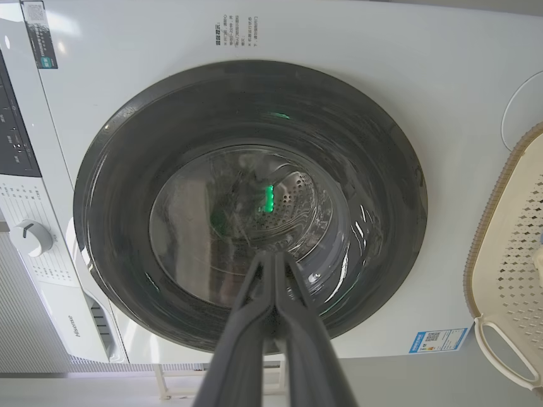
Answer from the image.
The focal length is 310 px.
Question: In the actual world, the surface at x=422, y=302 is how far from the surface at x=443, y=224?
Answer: The 3D distance between the surface at x=422, y=302 and the surface at x=443, y=224 comes to 6 in.

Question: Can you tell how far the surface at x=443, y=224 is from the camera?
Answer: The surface at x=443, y=224 is at a depth of 18 in.

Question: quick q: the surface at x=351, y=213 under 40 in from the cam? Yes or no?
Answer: yes

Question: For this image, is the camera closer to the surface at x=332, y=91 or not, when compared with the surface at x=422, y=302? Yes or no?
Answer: yes

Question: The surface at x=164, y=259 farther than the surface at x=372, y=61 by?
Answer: In this image, the surface at x=164, y=259 is behind the surface at x=372, y=61 by roughly 4 in.

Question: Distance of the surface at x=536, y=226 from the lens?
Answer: Along the camera's viewing axis, the surface at x=536, y=226 is 16 in out.

